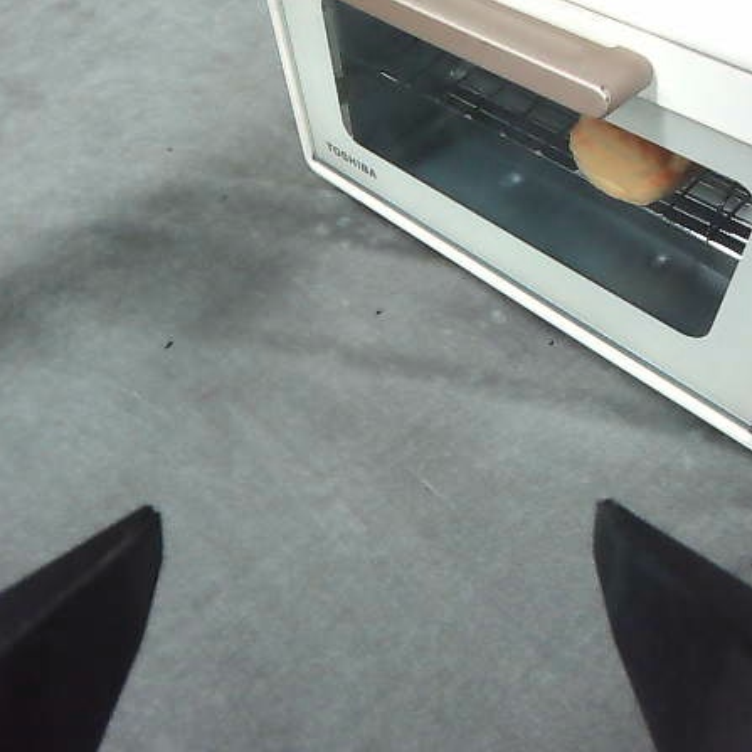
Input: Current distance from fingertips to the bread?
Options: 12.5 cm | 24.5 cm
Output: 24.5 cm
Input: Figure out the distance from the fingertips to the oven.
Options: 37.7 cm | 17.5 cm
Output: 37.7 cm
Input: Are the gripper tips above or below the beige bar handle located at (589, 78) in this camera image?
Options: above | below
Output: below
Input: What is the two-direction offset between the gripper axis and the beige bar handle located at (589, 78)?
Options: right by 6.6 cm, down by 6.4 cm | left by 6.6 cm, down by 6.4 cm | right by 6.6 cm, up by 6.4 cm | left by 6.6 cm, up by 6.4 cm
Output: right by 6.6 cm, up by 6.4 cm
